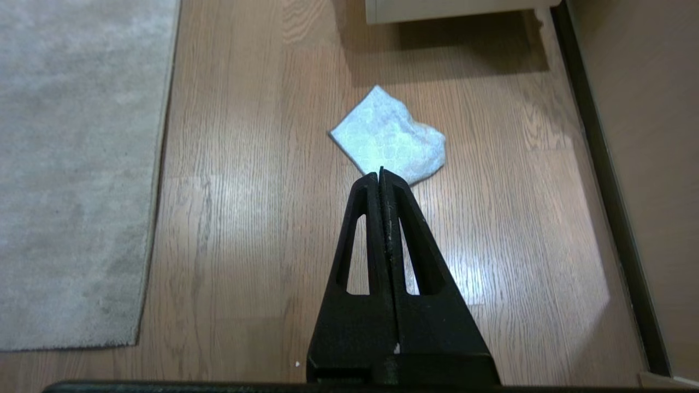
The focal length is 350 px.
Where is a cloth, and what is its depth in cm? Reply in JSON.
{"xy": [379, 137], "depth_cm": 73.3}
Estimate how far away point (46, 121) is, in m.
0.822
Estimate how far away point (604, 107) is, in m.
0.664
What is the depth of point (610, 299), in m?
0.610
